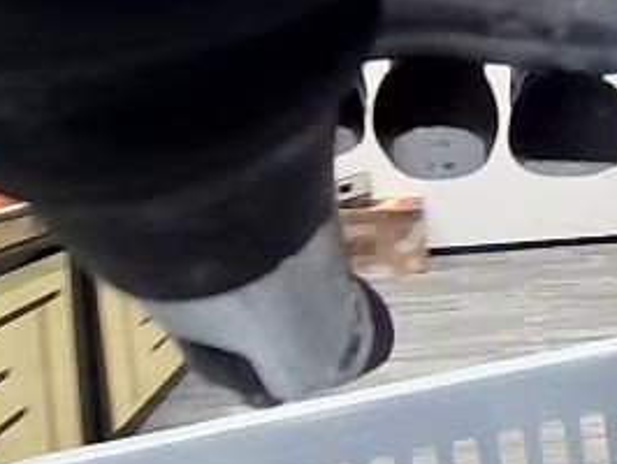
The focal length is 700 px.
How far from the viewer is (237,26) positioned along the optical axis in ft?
0.19

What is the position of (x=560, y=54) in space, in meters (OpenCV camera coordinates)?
(0.027, -0.019, 0.070)

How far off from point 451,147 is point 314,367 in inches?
1.46

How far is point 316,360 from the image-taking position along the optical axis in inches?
3.69

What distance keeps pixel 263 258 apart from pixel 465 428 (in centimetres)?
21.3

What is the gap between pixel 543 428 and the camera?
0.27m

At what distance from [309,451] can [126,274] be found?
0.21 metres

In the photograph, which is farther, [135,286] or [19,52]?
[135,286]

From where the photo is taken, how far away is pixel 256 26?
0.189 feet

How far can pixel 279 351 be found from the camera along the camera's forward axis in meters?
0.09

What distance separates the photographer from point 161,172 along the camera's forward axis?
0.213 feet

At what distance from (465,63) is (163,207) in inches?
1.89

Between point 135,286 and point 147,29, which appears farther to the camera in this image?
point 135,286

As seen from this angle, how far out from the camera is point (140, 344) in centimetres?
209.5

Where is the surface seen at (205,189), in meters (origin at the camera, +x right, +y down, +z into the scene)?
(-0.009, -0.004, 0.067)

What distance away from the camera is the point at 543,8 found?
6.6cm

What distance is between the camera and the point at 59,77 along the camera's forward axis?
0.06m

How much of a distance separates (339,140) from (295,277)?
0.114ft

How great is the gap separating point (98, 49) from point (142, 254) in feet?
0.08

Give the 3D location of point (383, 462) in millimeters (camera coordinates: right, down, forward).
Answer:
(30, 88, 276)
